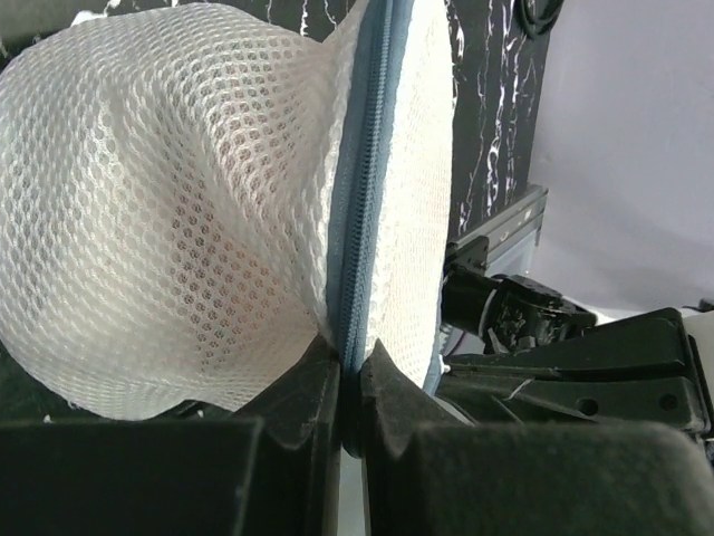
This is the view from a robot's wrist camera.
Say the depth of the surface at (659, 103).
56.4 centimeters
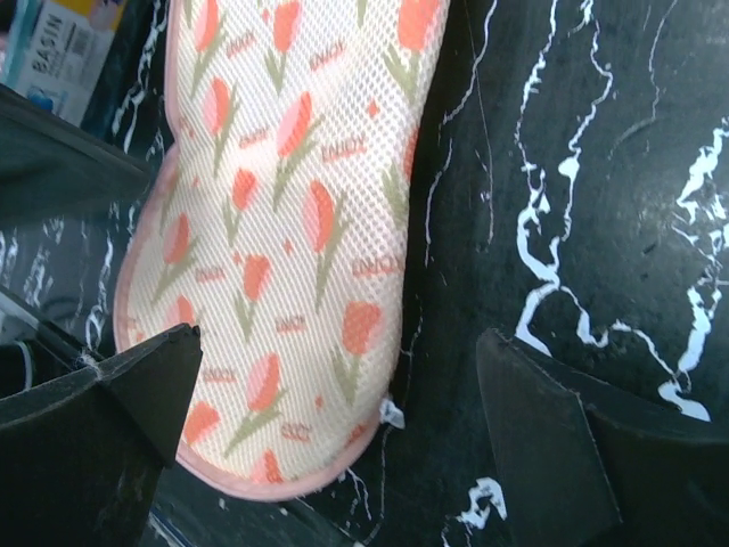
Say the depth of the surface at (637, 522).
6.5 centimeters
